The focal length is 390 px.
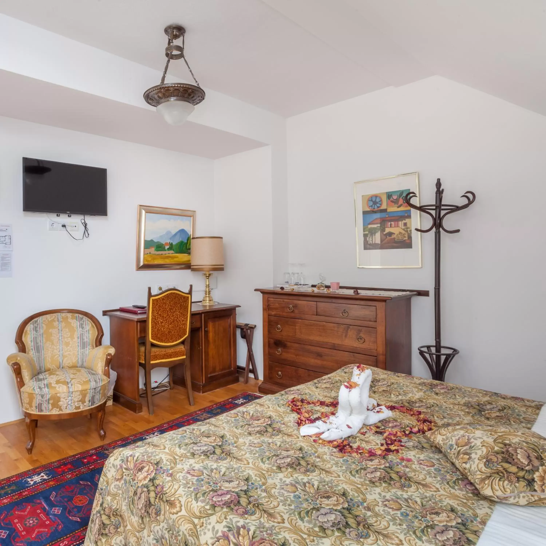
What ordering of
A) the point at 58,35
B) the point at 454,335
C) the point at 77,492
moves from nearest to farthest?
1. the point at 77,492
2. the point at 58,35
3. the point at 454,335

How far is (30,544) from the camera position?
1854 millimetres

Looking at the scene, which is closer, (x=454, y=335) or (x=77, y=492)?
(x=77, y=492)

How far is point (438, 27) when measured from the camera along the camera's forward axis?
2.02 metres

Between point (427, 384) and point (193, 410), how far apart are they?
2.17 metres

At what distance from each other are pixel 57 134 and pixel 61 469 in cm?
276

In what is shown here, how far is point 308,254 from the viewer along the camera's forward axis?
4262 millimetres

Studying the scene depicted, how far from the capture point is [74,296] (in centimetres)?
365

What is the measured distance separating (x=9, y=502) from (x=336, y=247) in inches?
125

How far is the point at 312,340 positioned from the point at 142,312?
62.8 inches

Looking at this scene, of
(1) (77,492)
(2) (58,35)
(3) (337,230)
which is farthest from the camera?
(3) (337,230)

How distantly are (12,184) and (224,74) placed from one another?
199 centimetres

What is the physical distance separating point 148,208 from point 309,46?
2258 millimetres

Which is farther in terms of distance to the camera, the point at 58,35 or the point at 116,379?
the point at 116,379

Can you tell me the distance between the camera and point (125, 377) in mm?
3611

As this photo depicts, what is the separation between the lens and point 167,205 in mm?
4375

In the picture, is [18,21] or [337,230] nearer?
[18,21]

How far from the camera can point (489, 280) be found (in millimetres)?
3086

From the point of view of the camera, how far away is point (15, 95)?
2.85 meters

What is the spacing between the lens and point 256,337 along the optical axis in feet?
14.7

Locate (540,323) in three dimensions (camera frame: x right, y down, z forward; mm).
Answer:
(1943, 367, 2867)

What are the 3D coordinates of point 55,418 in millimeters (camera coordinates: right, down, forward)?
(-1553, 1040, 2818)

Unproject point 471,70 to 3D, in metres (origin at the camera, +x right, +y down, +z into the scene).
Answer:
(1.24, -1.27, 2.47)
